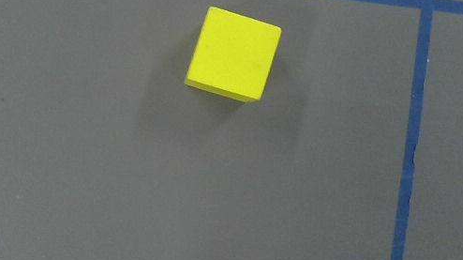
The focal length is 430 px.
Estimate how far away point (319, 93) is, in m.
0.333
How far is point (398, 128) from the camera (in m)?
0.338
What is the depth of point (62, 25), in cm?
31.8
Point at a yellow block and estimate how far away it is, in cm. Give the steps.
Pixel: (231, 65)
Edge pixels: (197, 44), (270, 67)
Size in the image = √((270 − 197)² + (67 − 44)²) = 77 px
Physical size ≈ 4.9 cm
Distance = focal length × physical size / size in the image = 430 × 4.9 / 77 = 27.4 cm
